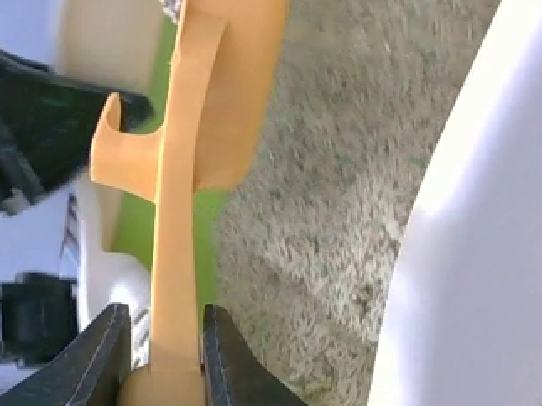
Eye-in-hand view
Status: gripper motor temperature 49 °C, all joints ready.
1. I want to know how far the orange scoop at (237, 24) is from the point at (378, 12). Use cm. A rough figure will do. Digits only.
20
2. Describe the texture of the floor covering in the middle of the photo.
It looks shaggy and speckled, with short tufted fibres.
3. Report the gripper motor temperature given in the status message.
49 °C
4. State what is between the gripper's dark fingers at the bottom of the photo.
An orange piece
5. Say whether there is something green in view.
Yes, a green area is visible towards the left.
